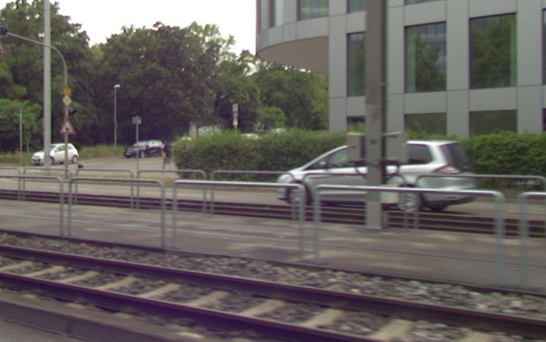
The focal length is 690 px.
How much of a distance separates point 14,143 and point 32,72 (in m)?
7.64

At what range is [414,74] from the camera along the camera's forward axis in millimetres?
29858

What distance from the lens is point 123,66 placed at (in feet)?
229

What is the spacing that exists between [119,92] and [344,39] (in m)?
41.4

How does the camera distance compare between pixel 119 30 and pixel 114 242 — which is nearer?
pixel 114 242

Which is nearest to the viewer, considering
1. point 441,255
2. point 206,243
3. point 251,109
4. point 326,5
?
point 441,255

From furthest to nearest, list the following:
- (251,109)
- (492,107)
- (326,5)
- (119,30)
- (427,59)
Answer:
1. (251,109)
2. (119,30)
3. (427,59)
4. (326,5)
5. (492,107)

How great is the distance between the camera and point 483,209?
56.1 feet

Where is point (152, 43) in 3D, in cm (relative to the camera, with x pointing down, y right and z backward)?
(-1245, -1206, -6816)

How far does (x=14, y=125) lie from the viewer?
52259mm

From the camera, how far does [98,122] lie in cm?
6887

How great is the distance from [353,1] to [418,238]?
22203 millimetres

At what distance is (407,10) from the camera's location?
2914 cm

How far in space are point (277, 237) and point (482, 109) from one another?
1982cm

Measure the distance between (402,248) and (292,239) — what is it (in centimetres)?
143

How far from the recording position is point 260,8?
35466 millimetres

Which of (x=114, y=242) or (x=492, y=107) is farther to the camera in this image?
(x=492, y=107)

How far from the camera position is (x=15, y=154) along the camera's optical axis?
54.8m

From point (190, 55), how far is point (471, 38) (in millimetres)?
44151

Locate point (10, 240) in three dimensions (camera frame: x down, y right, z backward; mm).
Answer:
(1083, -4150, -10503)

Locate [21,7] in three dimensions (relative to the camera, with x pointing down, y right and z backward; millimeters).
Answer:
(-15635, -24718, -64673)

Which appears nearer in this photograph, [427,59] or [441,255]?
[441,255]

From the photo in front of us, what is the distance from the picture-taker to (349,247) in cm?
902
